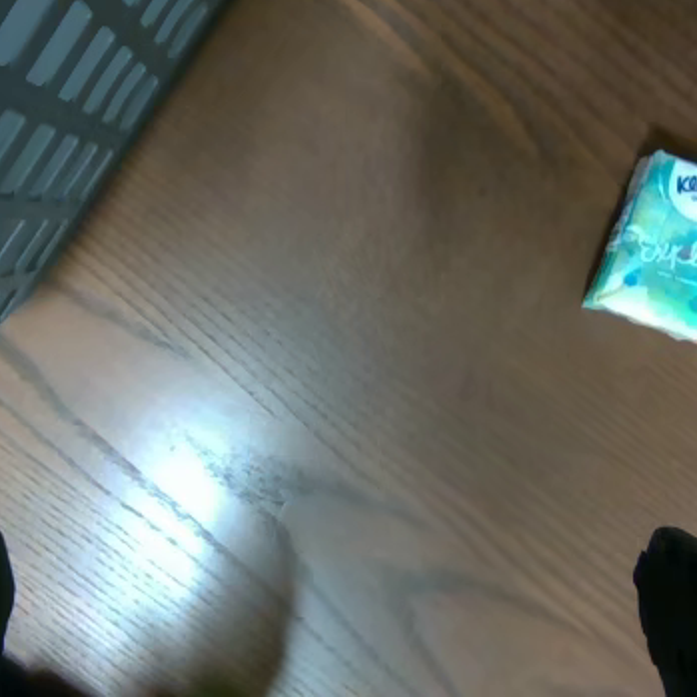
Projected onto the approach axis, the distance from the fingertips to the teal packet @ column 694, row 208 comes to 20.7 cm.
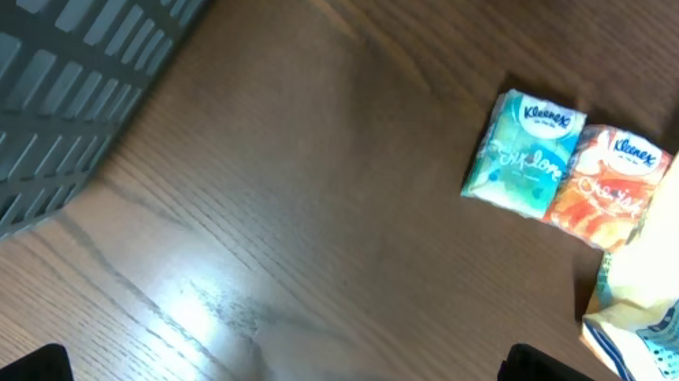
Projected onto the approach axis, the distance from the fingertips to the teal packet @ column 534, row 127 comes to 20.9 cm.
